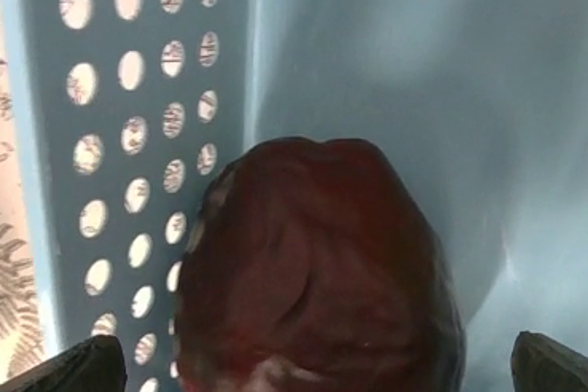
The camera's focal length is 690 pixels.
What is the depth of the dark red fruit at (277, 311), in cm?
16.1
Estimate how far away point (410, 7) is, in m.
0.177
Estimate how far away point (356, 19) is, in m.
0.183
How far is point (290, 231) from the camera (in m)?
0.152
